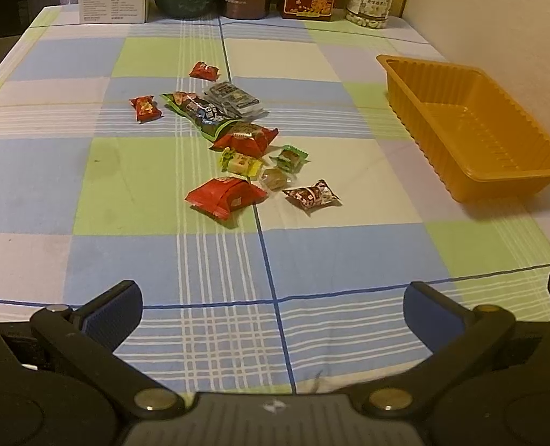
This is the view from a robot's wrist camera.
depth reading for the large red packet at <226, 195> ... 0.366 m
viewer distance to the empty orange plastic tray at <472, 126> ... 0.565 m
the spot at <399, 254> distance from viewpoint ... 0.375 m
